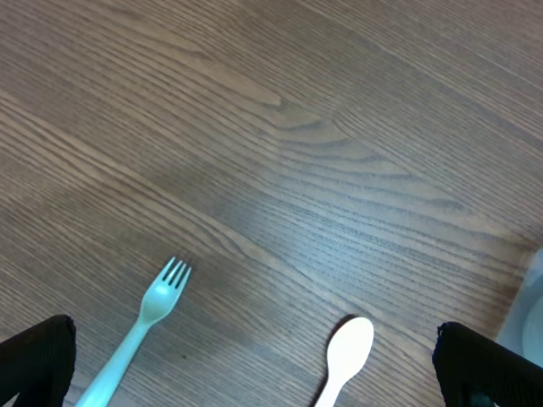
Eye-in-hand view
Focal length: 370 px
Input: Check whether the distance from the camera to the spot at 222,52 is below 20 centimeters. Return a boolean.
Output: false
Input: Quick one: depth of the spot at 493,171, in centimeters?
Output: 33.9 centimeters
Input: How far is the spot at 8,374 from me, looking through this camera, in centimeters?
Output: 6.8 centimeters
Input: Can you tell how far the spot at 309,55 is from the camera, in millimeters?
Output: 334 millimeters
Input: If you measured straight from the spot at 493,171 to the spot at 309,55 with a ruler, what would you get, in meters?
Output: 0.197 meters
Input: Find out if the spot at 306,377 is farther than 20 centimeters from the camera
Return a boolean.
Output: true
